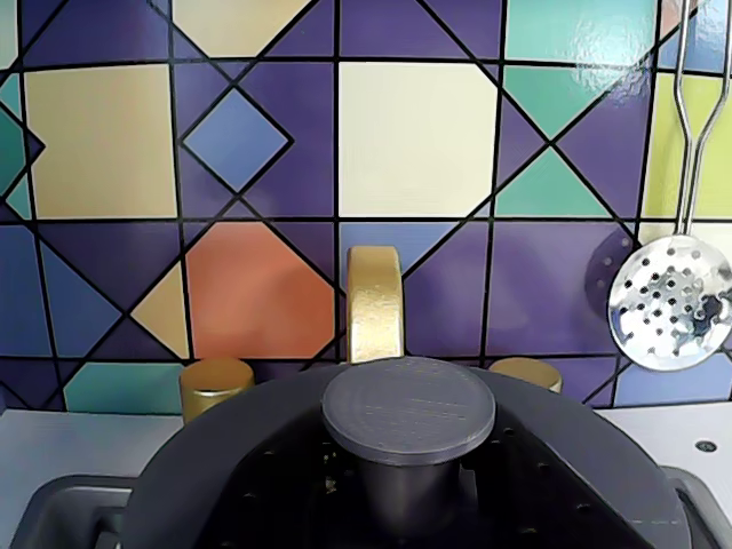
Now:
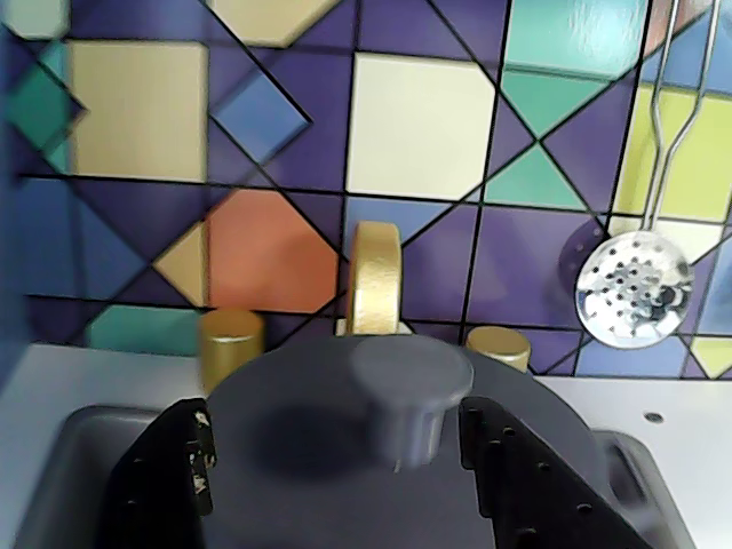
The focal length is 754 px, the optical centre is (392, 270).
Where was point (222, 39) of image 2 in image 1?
[187, 55]
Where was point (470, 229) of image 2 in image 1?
[482, 250]
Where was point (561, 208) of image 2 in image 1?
[582, 218]
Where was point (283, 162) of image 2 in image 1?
[265, 189]
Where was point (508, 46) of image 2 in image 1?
[507, 40]
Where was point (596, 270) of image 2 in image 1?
[629, 284]
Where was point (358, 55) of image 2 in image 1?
[341, 64]
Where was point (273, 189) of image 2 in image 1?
[257, 220]
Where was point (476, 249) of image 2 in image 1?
[490, 272]
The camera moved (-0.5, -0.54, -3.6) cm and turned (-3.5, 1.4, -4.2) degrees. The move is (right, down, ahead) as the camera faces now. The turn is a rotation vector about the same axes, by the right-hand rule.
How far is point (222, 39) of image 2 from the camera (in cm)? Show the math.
In image 1: (187, 55)
Lens distortion: small
Without the rotation = (187, 55) rotated by (3.5, -1.4, 4.2) degrees = (181, -13)
Shift in y = -13 − 39 = -52 px
Pixels from centre = -13 − 270 = -283 px
Depth = (focal length × move down − pixels from centre × move ahead) ÷ shift = (754 × (-0.54) − (-283) × (-3.6)) ÷ (-52) = (-407.16 − 1018.8) ÷ (-52) = -1425.96 ÷ (-52) = 27.4 cm
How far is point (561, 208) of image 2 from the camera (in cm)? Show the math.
In image 1: (582, 218)
Lens distortion: small
Without the rotation = (582, 218) rotated by (3.5, -1.4, 4.2) degrees = (568, 185)
Shift in y = 185 − 208 = -23 px
Pixels from centre = 185 − 270 = -85 px
Depth = (focal length × move down − pixels from centre × move ahead) ÷ shift = (754 × (-0.54) − (-85) × (-3.6)) ÷ (-23) = (-407.16 − 306) ÷ (-23) = -713.16 ÷ (-23) = 31.0 cm
